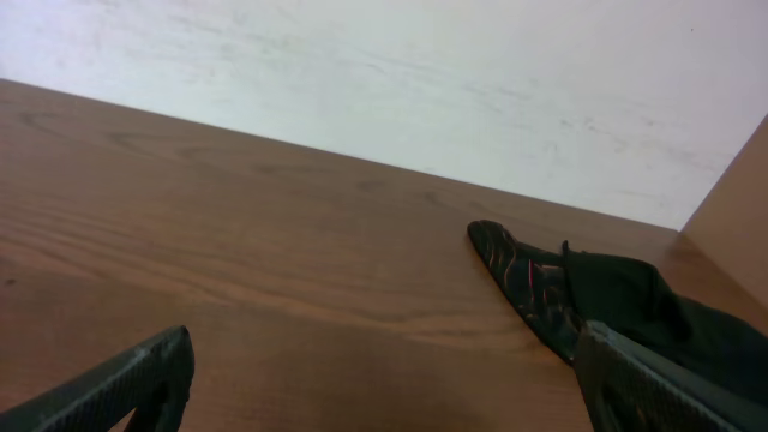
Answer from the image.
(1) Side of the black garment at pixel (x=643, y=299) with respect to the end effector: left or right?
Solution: right
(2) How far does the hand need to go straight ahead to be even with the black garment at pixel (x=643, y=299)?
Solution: About 25.7 cm.
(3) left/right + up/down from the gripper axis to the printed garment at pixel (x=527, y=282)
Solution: Move 15.2 cm right and 16.2 cm down.
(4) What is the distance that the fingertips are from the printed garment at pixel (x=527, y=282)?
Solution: Something like 34.9 cm.
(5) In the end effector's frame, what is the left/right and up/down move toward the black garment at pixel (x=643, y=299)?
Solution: The gripper should go 27.1 cm right and 17.5 cm down.
